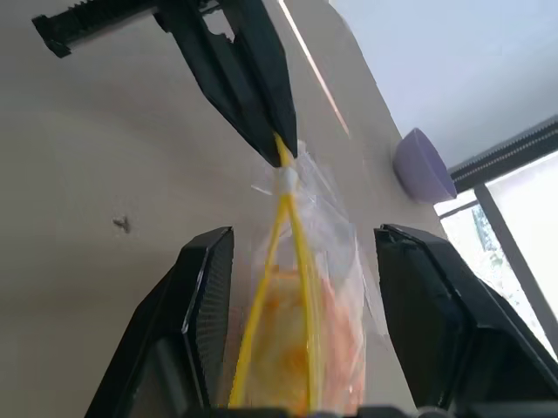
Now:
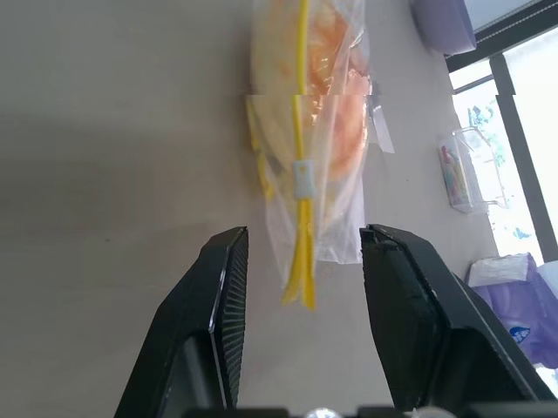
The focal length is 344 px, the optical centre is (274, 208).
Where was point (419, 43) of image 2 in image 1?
[405, 196]
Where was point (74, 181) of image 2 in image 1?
out of view
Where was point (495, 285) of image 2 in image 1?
out of view
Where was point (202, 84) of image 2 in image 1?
hidden
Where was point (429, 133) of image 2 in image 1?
hidden
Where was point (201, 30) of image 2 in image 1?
hidden
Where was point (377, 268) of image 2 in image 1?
on the gripper
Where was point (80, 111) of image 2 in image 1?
out of view
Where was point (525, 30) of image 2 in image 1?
[501, 167]
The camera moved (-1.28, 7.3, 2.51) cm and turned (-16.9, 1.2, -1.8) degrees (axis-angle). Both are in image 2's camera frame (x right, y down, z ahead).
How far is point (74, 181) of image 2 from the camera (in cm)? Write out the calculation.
Same point in image 1: out of view, so can't triangulate
Depth: about 9.8 cm
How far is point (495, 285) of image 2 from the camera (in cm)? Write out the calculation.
Same point in image 1: out of view, so can't triangulate
Depth: about 35.8 cm
